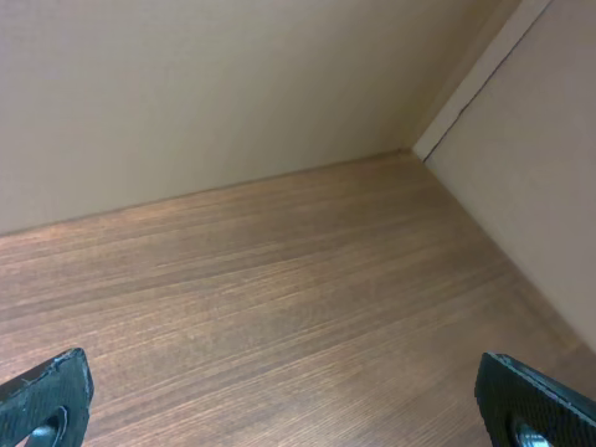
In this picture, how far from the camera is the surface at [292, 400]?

39.9 centimetres

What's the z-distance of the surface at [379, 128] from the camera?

62.5 centimetres

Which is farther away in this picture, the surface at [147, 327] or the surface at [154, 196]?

the surface at [154, 196]

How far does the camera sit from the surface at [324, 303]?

48.0 centimetres

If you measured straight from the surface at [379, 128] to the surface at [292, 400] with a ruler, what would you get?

41.6 centimetres

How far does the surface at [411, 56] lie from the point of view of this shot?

52.1 centimetres

